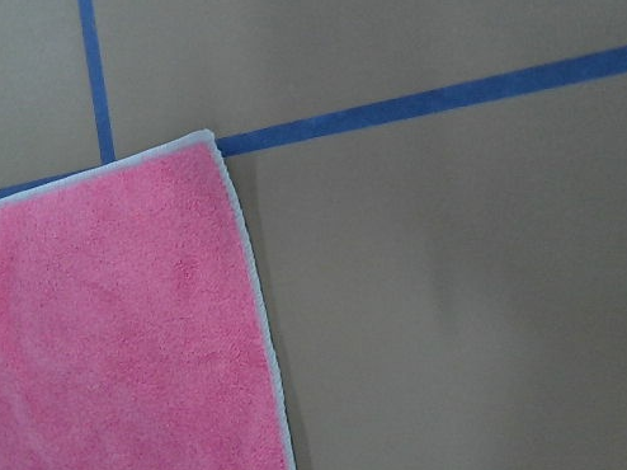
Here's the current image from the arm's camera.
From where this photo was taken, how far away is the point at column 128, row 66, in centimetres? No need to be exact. 31 centimetres
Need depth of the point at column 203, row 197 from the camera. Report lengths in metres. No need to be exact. 0.29 metres
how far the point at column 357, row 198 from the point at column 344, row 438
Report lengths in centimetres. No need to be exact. 11 centimetres
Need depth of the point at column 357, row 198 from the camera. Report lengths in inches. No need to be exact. 10 inches
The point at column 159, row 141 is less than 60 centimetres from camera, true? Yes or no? yes
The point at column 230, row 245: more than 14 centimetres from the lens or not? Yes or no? yes
